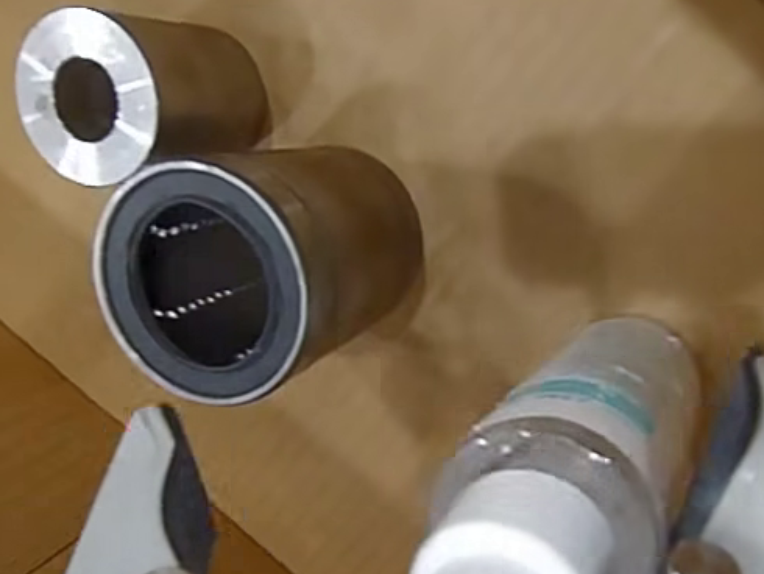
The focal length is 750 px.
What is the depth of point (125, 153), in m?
0.168
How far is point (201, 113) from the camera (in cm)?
17.8
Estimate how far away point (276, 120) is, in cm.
20.7
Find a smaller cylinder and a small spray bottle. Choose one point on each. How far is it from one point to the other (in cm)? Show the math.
Smaller cylinder: pixel (137, 86), depth ≈ 16.1 cm
Small spray bottle: pixel (562, 517), depth ≈ 9.2 cm
Gap across the image ≈ 11.6 cm
Depth gap = 16.1 - 9.2 = 6.9 cm
Total distance = sqrt(gap across the image^2 + depth gap^2) = sqrt(11.6^2 + 6.9^2) = 13.5 cm
